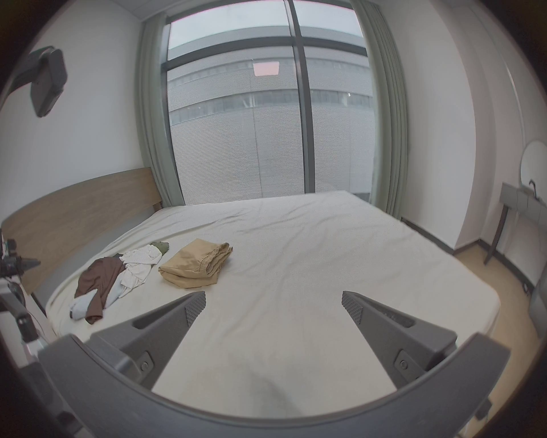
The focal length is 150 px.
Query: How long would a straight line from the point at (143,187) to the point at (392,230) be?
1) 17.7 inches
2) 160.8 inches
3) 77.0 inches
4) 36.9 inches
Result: 3
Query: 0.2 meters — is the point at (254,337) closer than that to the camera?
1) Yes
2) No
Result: 2
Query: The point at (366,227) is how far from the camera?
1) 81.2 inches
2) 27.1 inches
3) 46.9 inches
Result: 2
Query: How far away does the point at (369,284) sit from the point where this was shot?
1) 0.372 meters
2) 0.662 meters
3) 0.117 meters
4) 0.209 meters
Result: 1
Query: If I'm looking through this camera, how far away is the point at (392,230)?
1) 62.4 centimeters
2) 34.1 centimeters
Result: 1
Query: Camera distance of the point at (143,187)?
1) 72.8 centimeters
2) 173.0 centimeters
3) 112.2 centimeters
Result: 3
